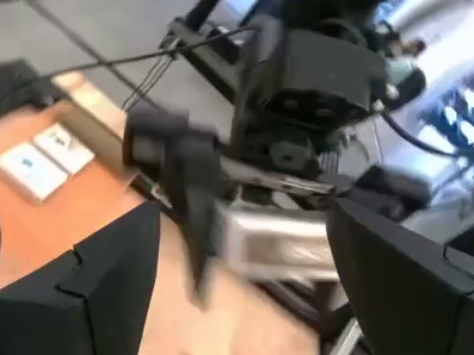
lateral offset of the white box at pixel (281, 242) from the gripper fingers? Give it in cm. Reply in plain English.
Measured left/right from the fingertips, the white box at pixel (281, 242) sits 2.6 cm to the right.

Up-down offset from the TCP line to the white box at pixel (281, 242), per the wrist camera? Give it in cm. Reply in plain English.
In the gripper's frame, the white box at pixel (281, 242)'s up/down displacement from the approach line is 5.4 cm down.

How far does the camera sit from the white box at pixel (281, 242)? Give it in cm. Reply in plain English.
The white box at pixel (281, 242) has a depth from the camera of 18.9 cm.

